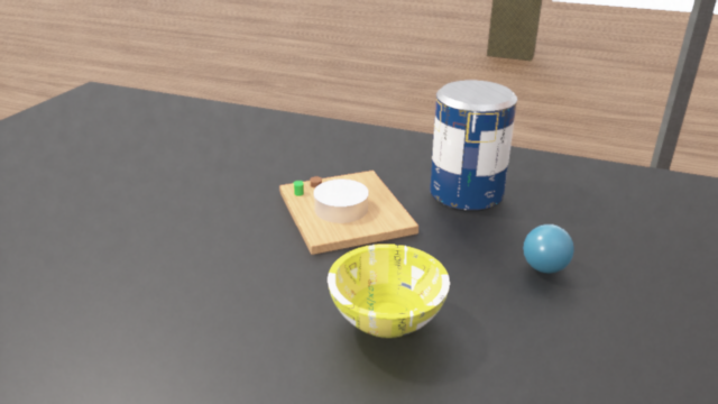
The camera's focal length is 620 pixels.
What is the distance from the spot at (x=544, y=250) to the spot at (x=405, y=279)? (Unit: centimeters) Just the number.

11.6

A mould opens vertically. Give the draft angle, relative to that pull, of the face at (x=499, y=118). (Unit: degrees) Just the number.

0

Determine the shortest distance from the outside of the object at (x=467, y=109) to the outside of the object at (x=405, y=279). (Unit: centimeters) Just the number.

13.3

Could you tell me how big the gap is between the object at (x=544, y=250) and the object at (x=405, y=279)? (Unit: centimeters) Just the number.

9.0

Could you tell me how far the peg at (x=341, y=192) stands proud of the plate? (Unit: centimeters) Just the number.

1.8

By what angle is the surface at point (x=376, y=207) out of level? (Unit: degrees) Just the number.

0

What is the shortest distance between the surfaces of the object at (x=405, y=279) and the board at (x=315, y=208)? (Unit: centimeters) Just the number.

6.6

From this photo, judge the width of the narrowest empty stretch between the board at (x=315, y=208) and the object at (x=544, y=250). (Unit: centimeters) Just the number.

9.6

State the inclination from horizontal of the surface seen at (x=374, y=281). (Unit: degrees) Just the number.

53

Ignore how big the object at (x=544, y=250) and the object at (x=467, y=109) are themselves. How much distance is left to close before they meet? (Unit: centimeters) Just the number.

7.8

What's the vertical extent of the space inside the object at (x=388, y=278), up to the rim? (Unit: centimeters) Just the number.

3.6

